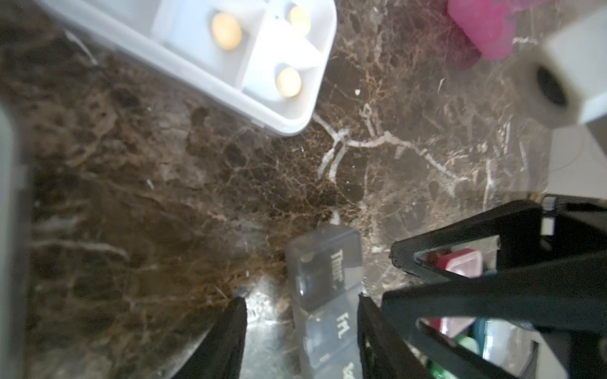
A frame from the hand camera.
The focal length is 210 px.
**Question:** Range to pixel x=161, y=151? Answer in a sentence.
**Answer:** It's about 3.2 in away.

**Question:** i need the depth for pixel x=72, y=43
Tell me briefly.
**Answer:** 2.6 in from the camera.

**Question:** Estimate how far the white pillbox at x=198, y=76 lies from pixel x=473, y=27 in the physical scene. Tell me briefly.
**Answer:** Around 9.4 in.

